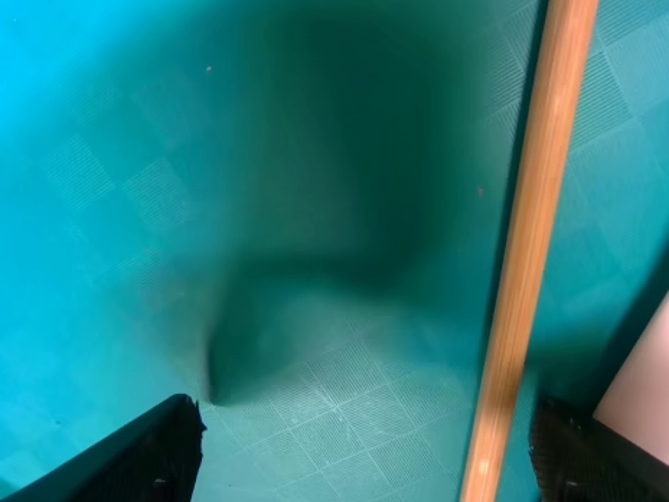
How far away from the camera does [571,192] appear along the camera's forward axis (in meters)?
0.08

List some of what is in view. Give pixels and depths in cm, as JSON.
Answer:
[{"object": "thin wooden stick", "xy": [532, 267], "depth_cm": 8.2}]

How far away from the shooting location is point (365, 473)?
10.6 centimetres

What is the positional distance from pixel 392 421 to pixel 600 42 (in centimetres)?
8.3

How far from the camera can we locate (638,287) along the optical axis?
84 mm

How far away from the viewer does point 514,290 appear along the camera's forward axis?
0.08 m

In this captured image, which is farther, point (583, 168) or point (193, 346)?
point (193, 346)

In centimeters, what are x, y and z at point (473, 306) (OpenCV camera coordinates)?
(2.7, 1.1, 9.0)

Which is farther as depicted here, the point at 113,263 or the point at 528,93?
the point at 113,263

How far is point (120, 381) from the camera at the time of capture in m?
0.11

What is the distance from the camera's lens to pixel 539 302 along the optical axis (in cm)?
8.8

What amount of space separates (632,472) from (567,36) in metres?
0.06

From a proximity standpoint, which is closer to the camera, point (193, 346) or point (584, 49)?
point (584, 49)

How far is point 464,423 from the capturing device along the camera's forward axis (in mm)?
98

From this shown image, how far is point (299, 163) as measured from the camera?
8.9 centimetres

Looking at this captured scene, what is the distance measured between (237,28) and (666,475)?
9.6 centimetres

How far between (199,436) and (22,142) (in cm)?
7.0

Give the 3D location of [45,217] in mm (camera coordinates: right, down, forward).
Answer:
(-60, -7, 101)
